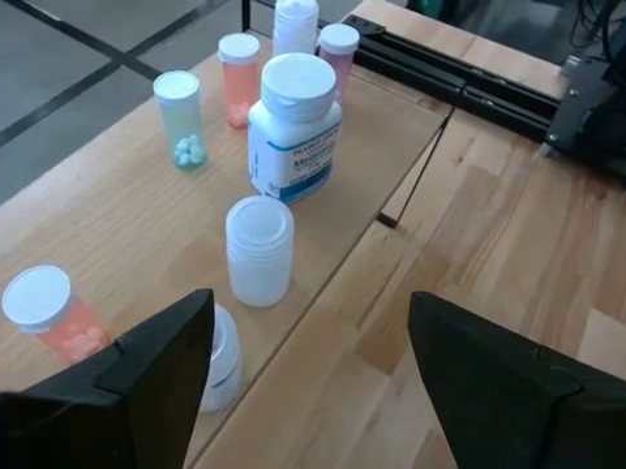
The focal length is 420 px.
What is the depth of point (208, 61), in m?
0.359
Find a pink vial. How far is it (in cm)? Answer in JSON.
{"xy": [42, 306], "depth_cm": 16.8}
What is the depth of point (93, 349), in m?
0.212
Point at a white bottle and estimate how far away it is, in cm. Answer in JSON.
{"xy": [298, 112], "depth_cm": 22.0}
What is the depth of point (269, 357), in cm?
22.4
